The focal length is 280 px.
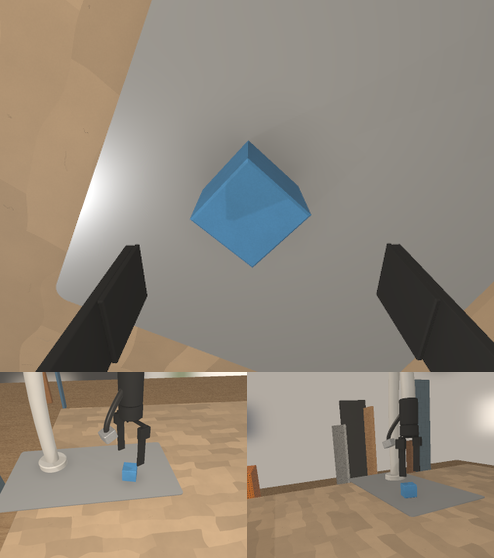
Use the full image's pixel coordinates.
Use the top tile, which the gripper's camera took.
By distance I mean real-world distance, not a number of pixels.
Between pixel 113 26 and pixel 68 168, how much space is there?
8.7 cm

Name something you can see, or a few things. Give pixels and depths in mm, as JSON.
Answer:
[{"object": "block", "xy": [250, 205], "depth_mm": 130}]

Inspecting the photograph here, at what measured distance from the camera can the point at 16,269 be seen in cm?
19.8

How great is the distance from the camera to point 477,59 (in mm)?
144

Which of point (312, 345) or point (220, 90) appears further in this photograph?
point (312, 345)

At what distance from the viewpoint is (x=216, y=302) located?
0.203 meters

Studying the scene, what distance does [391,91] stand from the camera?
0.493 ft

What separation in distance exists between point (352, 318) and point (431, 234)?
8.4 centimetres

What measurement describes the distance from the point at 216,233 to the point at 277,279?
0.082 m

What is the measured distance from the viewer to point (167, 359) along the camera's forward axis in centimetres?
22.8

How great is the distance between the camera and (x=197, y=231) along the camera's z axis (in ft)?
0.598

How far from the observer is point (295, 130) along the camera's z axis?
0.158 metres

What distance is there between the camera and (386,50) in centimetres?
14.3

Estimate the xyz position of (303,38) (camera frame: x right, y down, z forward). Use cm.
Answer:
(2.9, -7.5, 14.2)

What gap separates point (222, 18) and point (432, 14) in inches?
4.12

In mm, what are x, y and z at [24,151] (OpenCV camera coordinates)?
(-134, -21, 167)

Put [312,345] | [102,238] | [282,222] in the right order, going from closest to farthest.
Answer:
[282,222]
[102,238]
[312,345]

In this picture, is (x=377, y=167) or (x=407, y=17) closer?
(x=407, y=17)
